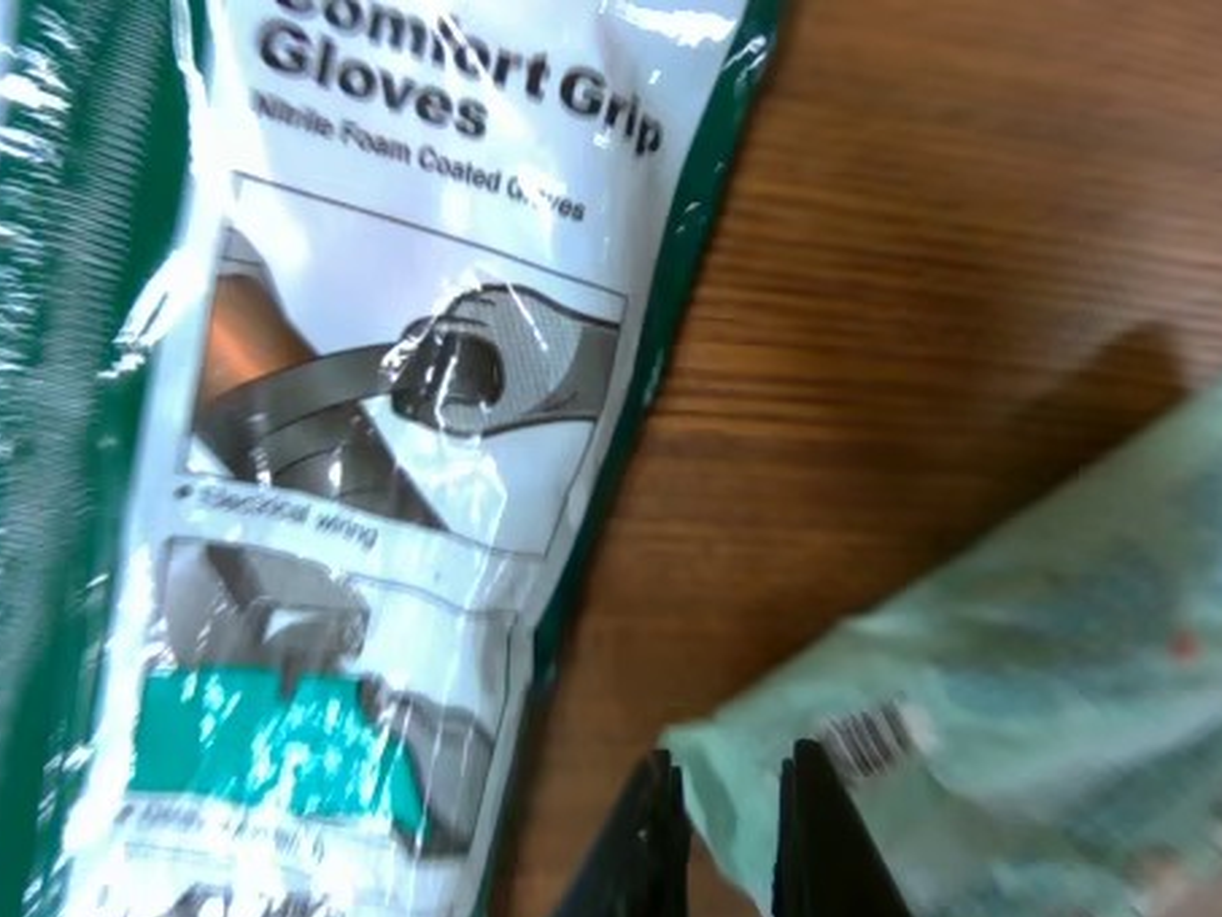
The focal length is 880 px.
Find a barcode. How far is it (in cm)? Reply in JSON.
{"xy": [869, 737], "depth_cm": 13.7}
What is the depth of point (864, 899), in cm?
6.5
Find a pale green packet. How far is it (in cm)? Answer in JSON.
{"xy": [1085, 705], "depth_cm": 13.9}
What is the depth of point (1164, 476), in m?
0.14
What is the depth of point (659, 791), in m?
0.08
